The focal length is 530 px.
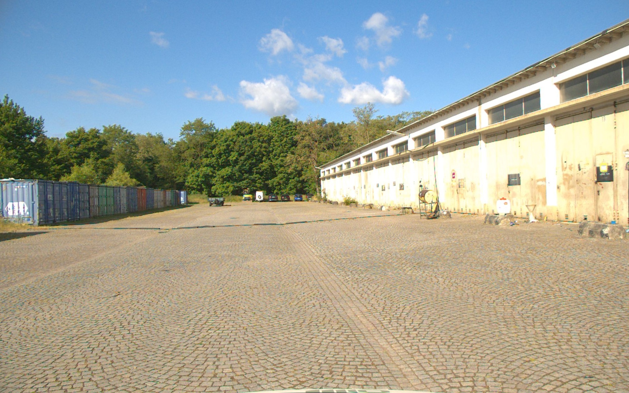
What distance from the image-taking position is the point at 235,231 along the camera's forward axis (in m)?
24.2

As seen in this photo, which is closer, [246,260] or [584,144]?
[246,260]

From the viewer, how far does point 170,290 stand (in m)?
8.68

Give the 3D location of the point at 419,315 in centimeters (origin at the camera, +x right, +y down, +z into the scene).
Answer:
(122, 143, 646)

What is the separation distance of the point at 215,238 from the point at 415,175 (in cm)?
2028

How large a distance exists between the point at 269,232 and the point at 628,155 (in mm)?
13474

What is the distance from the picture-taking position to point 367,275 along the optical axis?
9723 millimetres

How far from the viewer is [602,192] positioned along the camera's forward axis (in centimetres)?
1688

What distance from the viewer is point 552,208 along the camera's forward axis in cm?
1953

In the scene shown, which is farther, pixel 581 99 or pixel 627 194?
pixel 581 99

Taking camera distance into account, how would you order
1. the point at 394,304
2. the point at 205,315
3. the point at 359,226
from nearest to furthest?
the point at 205,315, the point at 394,304, the point at 359,226

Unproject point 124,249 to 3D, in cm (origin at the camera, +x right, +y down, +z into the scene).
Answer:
(-628, 172, 1709)

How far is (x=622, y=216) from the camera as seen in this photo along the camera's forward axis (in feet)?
52.6

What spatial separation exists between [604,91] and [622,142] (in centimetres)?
178

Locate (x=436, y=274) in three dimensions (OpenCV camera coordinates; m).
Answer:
(2.05, 1.36, 9.28)

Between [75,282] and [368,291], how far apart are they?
5563mm

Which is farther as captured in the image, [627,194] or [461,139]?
[461,139]

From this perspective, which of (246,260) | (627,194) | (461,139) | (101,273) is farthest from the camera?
(461,139)

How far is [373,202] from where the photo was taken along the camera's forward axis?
5033cm

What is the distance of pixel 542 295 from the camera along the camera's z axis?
712 cm

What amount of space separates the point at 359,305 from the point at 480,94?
778 inches

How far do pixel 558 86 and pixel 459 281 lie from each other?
43.7 ft

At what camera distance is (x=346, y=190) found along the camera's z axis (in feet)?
216
